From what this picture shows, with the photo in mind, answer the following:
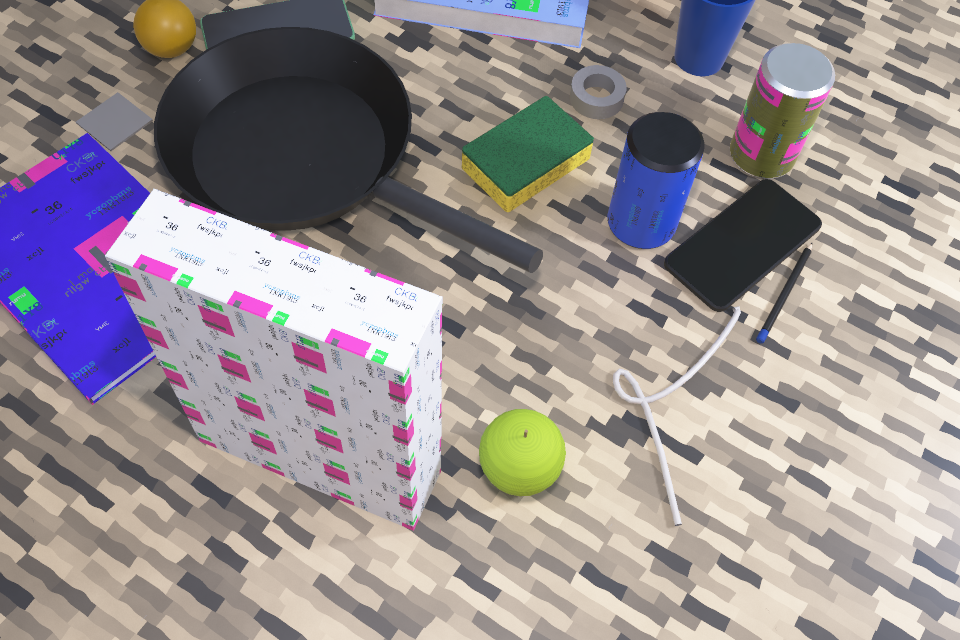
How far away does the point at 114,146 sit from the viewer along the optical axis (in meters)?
0.980

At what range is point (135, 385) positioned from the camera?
857 mm

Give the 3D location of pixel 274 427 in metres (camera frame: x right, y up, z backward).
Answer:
(-0.148, -0.077, -0.729)

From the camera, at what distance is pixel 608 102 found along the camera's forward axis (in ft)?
3.313

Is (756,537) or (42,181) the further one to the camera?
(42,181)

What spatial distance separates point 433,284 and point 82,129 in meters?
0.388

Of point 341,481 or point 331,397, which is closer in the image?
point 331,397

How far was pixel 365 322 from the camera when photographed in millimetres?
578

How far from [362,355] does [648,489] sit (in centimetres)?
35.1

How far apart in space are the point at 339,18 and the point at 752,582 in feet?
2.277

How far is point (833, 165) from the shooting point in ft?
3.295

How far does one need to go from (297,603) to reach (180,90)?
1.655ft

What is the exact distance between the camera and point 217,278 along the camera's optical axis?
58.9 cm

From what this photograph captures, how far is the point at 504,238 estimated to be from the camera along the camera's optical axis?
0.862 m

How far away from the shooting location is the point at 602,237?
951 mm

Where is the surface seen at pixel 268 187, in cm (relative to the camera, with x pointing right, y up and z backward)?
(-20.1, 12.6, -96.1)

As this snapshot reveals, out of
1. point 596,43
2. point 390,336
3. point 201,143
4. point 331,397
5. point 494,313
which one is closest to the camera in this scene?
point 390,336
